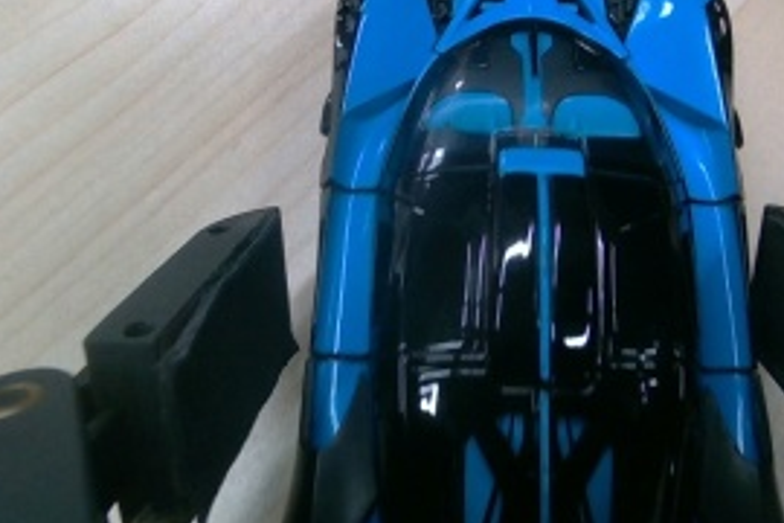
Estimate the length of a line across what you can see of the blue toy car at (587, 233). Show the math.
True size ≈ 5.4 cm
Endpoints: (323, 233), (744, 233)
Size in pixels = 744 - 323 = 421 px
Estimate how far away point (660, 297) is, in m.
0.074
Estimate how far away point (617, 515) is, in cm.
6.8
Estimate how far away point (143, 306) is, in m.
0.066
